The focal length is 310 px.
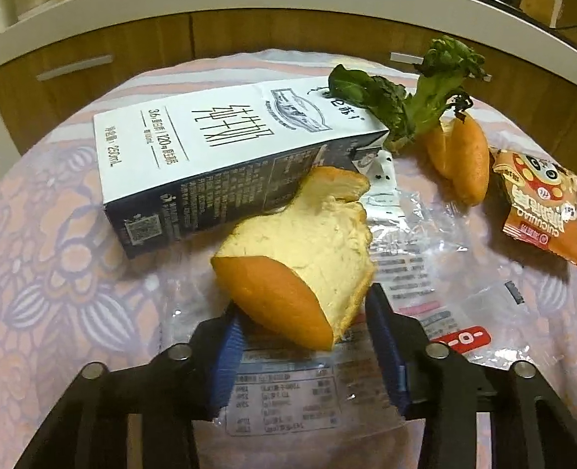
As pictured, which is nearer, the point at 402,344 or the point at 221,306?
the point at 402,344

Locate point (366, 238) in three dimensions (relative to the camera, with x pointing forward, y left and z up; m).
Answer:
(0.127, -0.033, -0.002)

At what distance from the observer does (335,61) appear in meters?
0.278

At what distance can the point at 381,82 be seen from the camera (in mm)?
138

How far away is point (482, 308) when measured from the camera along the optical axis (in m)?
0.131

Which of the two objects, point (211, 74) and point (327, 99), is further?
point (211, 74)

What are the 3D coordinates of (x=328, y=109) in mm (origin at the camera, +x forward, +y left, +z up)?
(142, -19, 62)

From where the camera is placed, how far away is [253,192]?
130mm

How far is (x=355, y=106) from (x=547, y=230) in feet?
0.458

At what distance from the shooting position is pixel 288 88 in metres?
0.149

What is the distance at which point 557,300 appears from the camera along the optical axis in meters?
0.129

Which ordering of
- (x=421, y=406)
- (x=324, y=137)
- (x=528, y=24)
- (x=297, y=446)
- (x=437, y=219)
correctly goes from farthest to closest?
(x=528, y=24) > (x=437, y=219) > (x=324, y=137) > (x=297, y=446) > (x=421, y=406)

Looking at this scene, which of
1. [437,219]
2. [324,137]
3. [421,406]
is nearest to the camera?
[421,406]

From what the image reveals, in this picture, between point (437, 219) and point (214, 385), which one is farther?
point (437, 219)

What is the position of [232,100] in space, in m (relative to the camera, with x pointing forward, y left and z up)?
(0.135, 0.028, 0.063)

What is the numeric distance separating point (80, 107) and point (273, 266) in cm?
43.2

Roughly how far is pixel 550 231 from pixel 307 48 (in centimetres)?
30.0

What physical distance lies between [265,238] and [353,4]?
279mm

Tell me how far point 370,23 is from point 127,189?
1.015ft

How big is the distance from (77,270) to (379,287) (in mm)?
149

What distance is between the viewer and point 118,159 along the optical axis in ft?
0.331

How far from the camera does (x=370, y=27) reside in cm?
27.1

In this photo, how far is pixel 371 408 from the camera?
10.5cm
